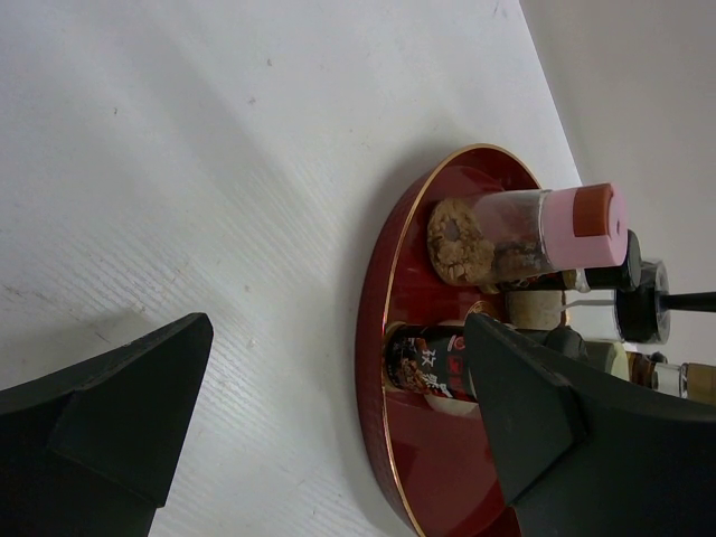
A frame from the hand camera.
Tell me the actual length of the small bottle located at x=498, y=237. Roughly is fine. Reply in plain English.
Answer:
Roughly 4 inches.
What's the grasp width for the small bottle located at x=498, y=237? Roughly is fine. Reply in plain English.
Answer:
Looks like 2 inches.
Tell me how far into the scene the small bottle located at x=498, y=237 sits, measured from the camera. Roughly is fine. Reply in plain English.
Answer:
Maybe 10 inches.
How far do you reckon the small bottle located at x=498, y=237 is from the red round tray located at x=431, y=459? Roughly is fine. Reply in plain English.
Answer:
roughly 6 inches
